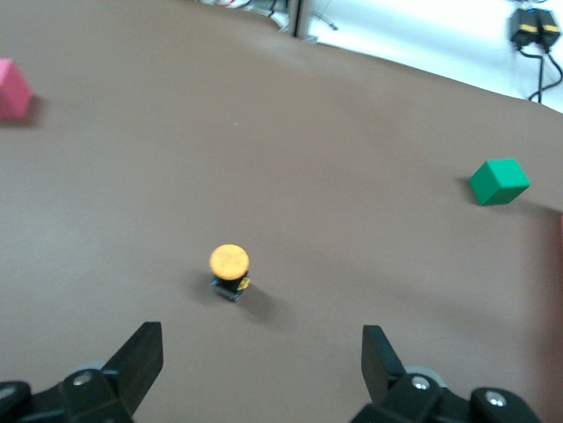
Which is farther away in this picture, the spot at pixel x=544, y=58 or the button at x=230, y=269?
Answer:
The spot at pixel x=544, y=58.
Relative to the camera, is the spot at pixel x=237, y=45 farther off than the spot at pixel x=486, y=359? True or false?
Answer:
True.
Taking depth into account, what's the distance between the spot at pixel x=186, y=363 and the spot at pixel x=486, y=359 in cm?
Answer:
35.3 centimeters.
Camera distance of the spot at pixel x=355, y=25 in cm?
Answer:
75.1 centimeters.
